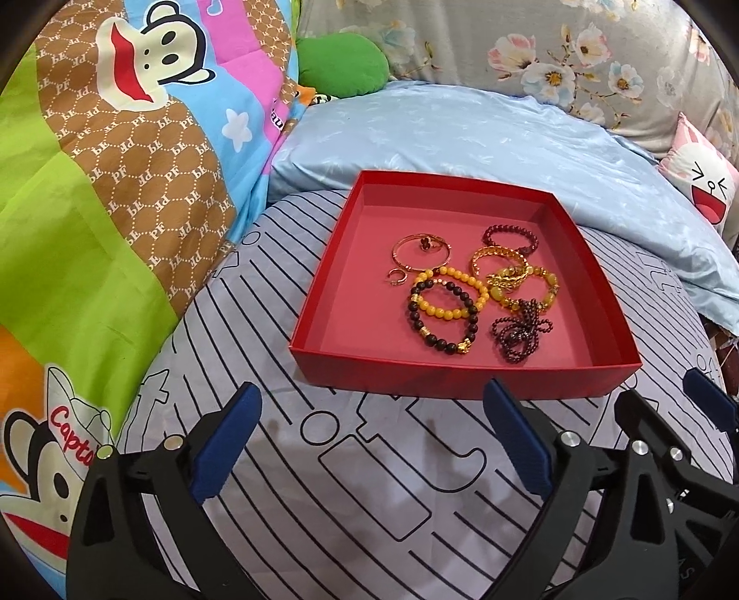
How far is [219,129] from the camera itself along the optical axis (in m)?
0.26

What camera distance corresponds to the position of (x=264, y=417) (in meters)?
0.18

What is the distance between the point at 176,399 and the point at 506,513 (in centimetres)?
25.4

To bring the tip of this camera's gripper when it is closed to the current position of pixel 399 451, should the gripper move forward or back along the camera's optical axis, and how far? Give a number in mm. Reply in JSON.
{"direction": "forward", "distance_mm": 31}

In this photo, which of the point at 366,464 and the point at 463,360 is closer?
the point at 366,464

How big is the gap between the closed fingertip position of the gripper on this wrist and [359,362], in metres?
0.02

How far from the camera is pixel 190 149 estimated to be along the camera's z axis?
0.23 metres

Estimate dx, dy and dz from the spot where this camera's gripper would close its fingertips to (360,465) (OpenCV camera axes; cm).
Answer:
(-0.5, 6.8, 2.6)

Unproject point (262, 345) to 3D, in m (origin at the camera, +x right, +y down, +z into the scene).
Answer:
(-0.086, 0.037, 0.216)

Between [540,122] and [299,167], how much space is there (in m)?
0.75

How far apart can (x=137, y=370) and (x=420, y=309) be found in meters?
0.26

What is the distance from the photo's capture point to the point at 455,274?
25.4 centimetres

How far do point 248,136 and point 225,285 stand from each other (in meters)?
0.22

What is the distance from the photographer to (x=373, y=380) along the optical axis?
0.555ft

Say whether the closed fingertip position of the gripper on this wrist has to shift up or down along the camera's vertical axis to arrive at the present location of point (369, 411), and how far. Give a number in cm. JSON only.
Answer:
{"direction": "down", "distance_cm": 4.0}

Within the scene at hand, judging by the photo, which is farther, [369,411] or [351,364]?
[369,411]

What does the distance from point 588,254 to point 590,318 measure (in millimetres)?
63

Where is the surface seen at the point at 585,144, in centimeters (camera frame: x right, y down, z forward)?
(60.9, -43.7, 53.3)

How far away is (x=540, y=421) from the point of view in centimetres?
7.2

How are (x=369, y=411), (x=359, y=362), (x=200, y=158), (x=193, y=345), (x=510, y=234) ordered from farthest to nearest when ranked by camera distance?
(x=510, y=234)
(x=200, y=158)
(x=193, y=345)
(x=369, y=411)
(x=359, y=362)

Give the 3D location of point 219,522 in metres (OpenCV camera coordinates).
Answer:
(-0.098, 0.146, 0.124)

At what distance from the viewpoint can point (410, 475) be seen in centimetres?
15.1

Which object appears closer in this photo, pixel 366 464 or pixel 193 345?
pixel 366 464

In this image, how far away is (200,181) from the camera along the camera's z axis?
0.24m

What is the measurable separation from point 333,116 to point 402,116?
0.504 feet

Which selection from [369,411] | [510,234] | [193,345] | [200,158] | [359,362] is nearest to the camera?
[359,362]

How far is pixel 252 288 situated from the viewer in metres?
0.26
